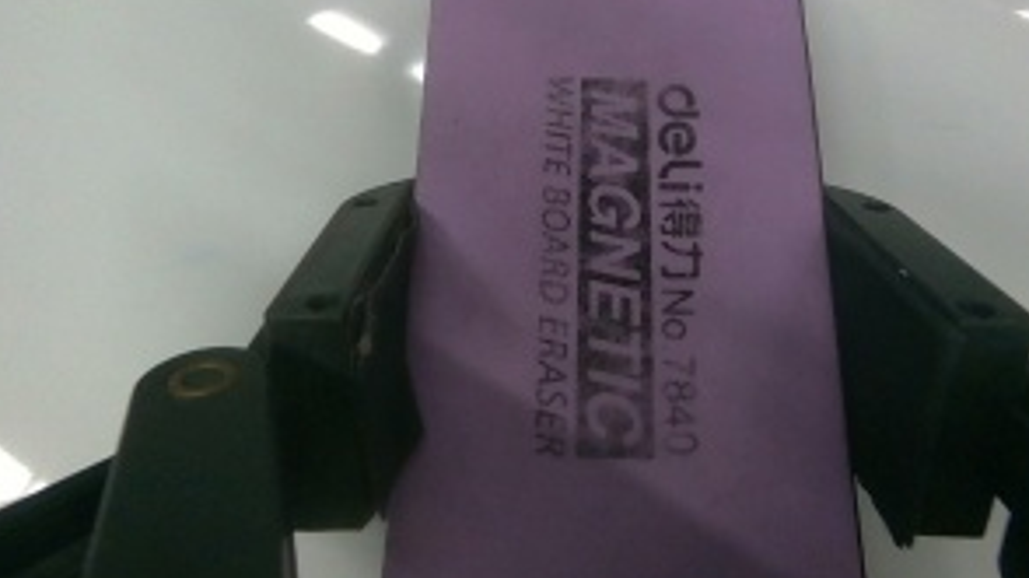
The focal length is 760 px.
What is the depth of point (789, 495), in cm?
7.3
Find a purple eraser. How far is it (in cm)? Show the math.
Location: (624, 492)
Edge pixels: (418, 252), (824, 252)
Size in the image = 824 - 418 = 406 px
Real size ~ 4.3 cm
Depth = focal length * real size / size in the image = 760 * 4.3 / 406 = 8.0 cm
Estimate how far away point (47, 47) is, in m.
0.138
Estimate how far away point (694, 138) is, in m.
0.083
